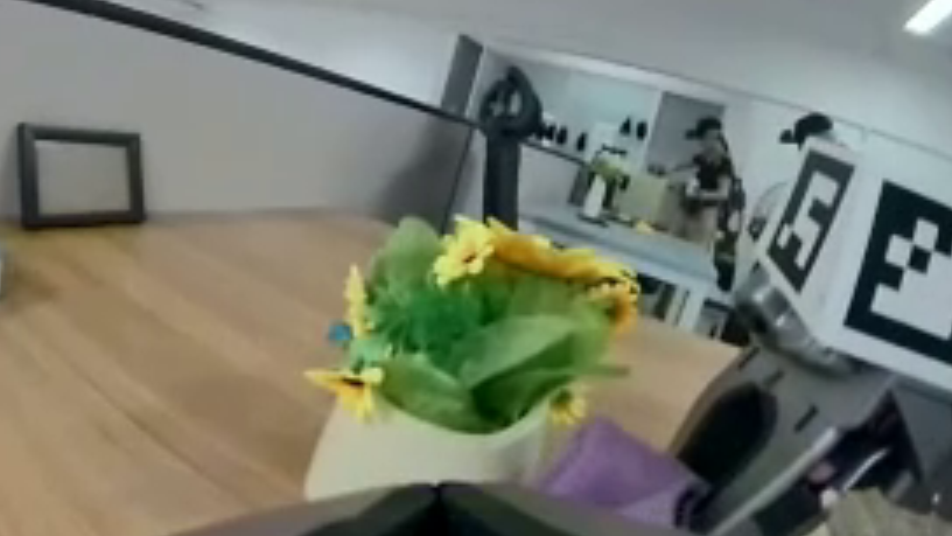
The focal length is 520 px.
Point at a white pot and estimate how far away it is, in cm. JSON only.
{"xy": [393, 450], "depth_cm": 21.2}
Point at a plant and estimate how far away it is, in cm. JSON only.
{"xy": [477, 324], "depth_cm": 23.2}
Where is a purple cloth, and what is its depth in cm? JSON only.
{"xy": [603, 467], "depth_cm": 20.4}
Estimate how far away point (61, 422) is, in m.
0.240
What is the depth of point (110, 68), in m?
0.548
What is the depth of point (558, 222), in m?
2.095
